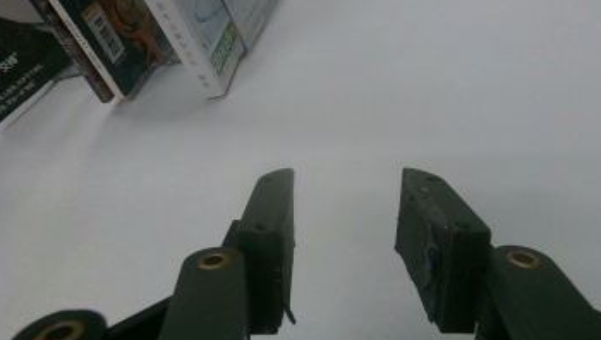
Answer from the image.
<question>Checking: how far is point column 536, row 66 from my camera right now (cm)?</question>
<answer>19.0 cm.</answer>
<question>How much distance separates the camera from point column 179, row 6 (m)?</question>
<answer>0.215 m.</answer>
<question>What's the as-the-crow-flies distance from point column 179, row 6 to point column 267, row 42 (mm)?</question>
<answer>88 mm.</answer>
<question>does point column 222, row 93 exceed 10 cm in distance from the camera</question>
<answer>Yes.</answer>
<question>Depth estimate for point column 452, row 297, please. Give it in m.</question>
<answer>0.073 m.</answer>
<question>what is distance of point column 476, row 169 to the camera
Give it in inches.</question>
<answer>6.5 in.</answer>
